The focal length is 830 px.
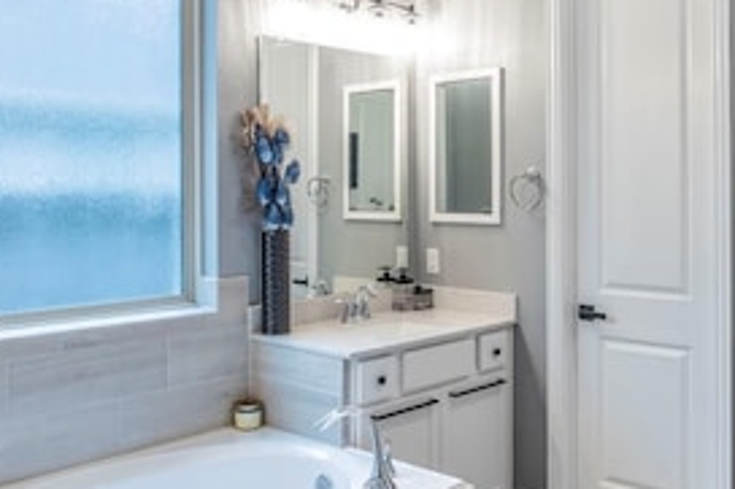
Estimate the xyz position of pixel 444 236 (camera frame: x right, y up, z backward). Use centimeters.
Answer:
(35, 4, -369)

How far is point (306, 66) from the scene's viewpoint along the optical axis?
11.0 ft

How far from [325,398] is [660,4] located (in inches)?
74.8

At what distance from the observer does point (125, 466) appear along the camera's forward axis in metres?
2.72

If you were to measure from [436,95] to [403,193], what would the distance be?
0.46 metres

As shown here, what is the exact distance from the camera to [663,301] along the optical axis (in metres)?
3.06

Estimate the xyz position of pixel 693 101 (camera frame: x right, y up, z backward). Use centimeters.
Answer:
(120, 53, -293)

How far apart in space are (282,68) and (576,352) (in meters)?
1.64

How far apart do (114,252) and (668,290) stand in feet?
6.62

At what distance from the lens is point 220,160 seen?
120 inches

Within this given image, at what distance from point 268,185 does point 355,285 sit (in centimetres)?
73

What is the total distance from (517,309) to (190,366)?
135 cm

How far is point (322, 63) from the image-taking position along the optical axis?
11.2 ft

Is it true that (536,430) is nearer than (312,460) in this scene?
No

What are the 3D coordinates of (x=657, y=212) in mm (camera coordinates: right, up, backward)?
(1100, 126, -3056)

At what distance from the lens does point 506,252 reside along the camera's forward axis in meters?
3.48

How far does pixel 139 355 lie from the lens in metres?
2.86

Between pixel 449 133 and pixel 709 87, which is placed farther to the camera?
pixel 449 133

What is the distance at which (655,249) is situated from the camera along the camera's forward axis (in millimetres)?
3072

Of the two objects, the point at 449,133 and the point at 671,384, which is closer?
the point at 671,384

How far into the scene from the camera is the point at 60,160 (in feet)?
9.19
